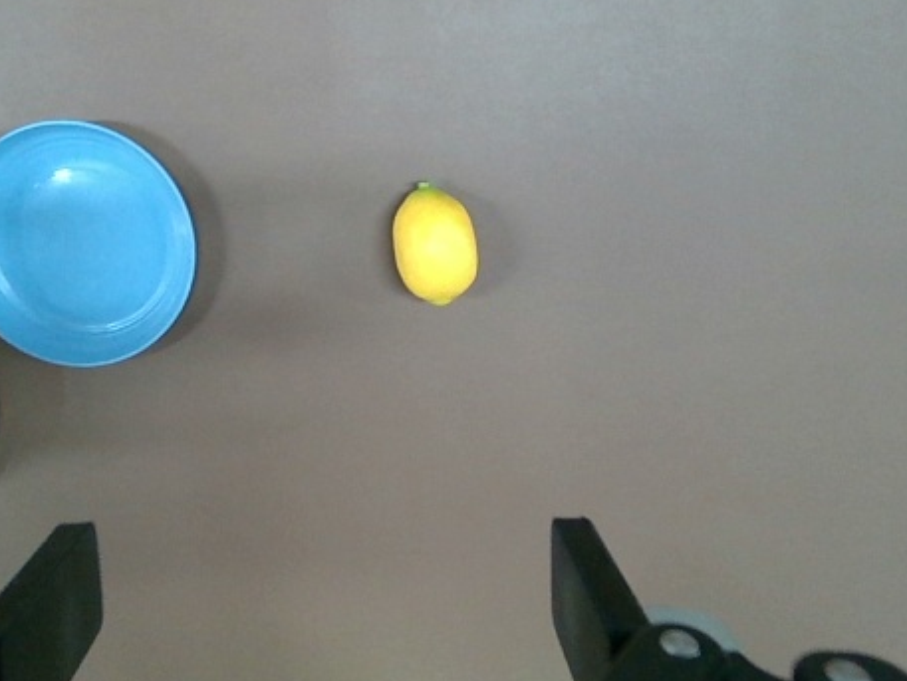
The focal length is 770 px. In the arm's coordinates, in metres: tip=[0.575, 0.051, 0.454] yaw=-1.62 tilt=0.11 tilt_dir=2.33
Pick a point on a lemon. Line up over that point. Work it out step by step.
Lemon: at (433, 229)
Spot straight below the gripper: (398, 227)
Offset right in the image ≈ 0.025 m
Offset up in the image ≈ 0.000 m
Image right, in the arm's axes = (cos(yaw), sin(yaw)) = (cos(-1.62), sin(-1.62)) = (-0.049, -0.999)
Image up, in the arm's axes = (-sin(yaw), cos(yaw)) = (0.999, -0.049)
Move = offset right × image right + offset up × image up = 0.025 × (-0.049, -0.999) + 0.000 × (0.999, -0.049) = (-0.001, -0.025) m
Target = tip + move = (0.575, 0.051) + (-0.001, -0.025) = (0.574, 0.026) m
Distance to move = √((-0.001)² + (-0.025)²) = 0.025 m
Lined up before the move (within 0.02 m)? 0.025 ≥ 0.02, so no
